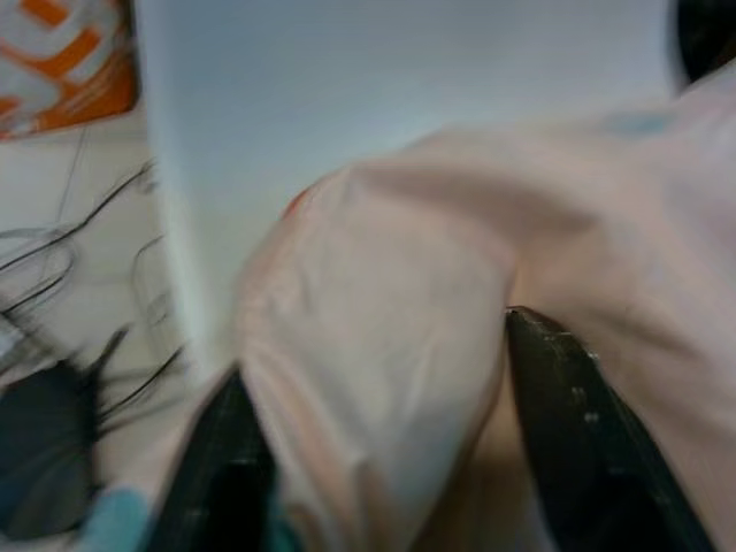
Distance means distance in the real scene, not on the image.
<question>What is the distance between the point at (221, 434) and the point at (488, 259), measured point to point? Reply in plain English.</question>
<answer>Roughly 6.5 cm.</answer>
<question>How far apart are the point at (69, 286) and the point at (646, 343) in real space, point to point? Reply in plain English.</question>
<answer>roughly 83.4 cm</answer>
<question>Distance from camera to the point at (488, 259): does it exceed 6 cm?</question>
<answer>Yes</answer>
<question>closer to camera: the point at (533, 223) or the point at (69, 286)? Reply in plain English.</question>
<answer>The nearer one is the point at (533, 223).</answer>
<question>From this vantage point, how far off is the point at (646, 343)? Reply in plain English.</question>
<answer>It's 9.0 cm away.</answer>
<question>Camera distance of the point at (534, 254)? Reply in plain English.</question>
<answer>Estimated at 10.7 cm.</answer>
<question>what is distance of the point at (221, 434) to the camera
Reply in plain English.</question>
<answer>It's 6.4 cm away.</answer>
<question>Need depth of the point at (547, 521) from the camera. Reply in plain English.</question>
<answer>The point at (547, 521) sits about 7.7 cm away.</answer>
